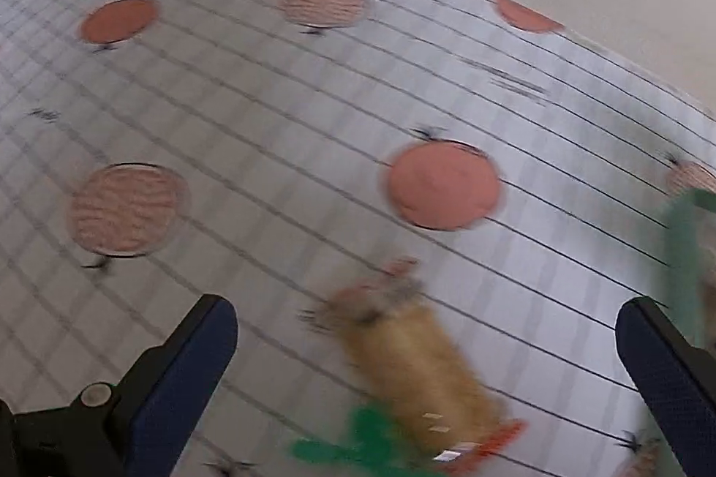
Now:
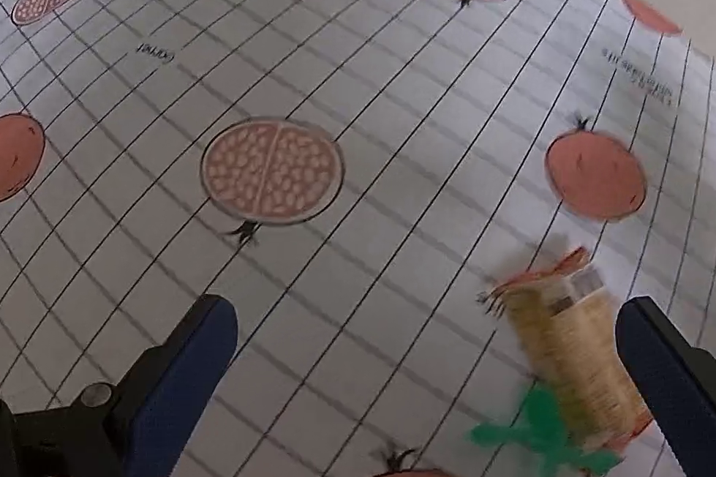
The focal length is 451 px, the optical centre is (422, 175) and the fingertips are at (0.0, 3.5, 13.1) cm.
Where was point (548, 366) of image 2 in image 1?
[367, 380]
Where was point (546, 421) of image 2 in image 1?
[372, 437]
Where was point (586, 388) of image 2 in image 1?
[408, 402]
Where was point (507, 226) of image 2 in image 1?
[336, 244]
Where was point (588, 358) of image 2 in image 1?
[408, 371]
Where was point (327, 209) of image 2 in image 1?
[170, 242]
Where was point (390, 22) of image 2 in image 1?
[244, 62]
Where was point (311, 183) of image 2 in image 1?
[157, 218]
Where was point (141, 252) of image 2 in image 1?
[28, 289]
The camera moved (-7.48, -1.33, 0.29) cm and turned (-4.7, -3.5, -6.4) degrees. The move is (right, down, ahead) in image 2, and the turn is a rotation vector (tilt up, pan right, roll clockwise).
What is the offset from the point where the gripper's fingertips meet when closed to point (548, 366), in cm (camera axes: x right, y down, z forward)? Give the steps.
Same point in image 1: (367, 380)
Lens distortion: too large to triangulate
Depth ≈ 18.2 cm
Right of the camera ≈ 5.6 cm
Down from the camera ≈ 8.5 cm
From the fingertips = (right, down, depth) - fingertips = (5.6, 8.5, 18.2) - (0.0, 3.5, 13.1) = (5.6, 5.0, 5.1) cm
Between the fingers? no
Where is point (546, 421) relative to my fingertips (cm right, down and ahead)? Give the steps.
Same point in image 1: (372, 437)
Lens distortion: too large to triangulate
Depth ≈ 17.7 cm
Right of the camera ≈ 5.6 cm
Down from the camera ≈ 11.2 cm
From the fingertips = (right, down, depth) - fingertips = (5.6, 11.2, 17.7) - (0.0, 3.5, 13.1) = (5.6, 7.7, 4.6) cm
Between the fingers? no
